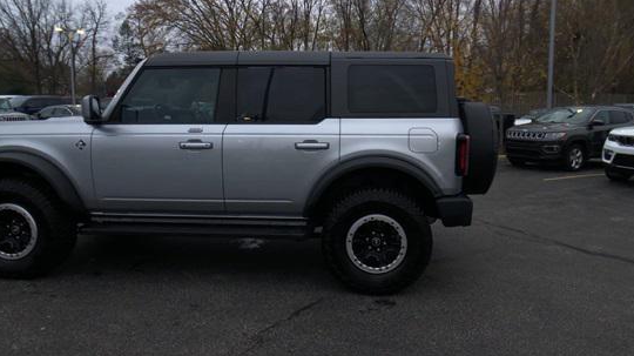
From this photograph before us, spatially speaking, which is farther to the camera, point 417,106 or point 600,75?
point 600,75

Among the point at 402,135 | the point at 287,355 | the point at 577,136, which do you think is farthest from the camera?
the point at 577,136

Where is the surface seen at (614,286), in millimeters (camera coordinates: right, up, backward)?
(2704, -981, -4497)

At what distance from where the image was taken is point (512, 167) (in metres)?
13.3

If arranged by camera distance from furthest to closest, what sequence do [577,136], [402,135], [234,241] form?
[577,136]
[234,241]
[402,135]

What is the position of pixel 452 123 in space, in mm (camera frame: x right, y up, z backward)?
(1133, 451, -4187)

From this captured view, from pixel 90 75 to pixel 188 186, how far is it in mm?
61073

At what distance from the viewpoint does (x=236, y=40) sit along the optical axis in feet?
105

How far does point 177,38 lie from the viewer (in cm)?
3376

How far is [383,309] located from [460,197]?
1151 mm

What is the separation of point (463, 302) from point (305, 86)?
2.25 metres

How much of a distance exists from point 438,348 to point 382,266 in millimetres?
1046

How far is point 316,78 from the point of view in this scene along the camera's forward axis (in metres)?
4.38

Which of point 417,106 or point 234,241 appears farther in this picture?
point 234,241

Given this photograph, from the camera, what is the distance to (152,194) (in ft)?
14.6

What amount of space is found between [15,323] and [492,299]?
145 inches

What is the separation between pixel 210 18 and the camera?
32631mm

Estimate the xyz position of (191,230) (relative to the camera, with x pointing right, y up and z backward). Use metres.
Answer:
(-1.08, -0.46, -4.39)

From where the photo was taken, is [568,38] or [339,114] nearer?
[339,114]

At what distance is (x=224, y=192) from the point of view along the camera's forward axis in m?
4.37

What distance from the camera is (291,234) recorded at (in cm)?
432

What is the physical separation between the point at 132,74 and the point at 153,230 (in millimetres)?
1428

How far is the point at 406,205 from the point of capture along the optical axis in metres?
4.19
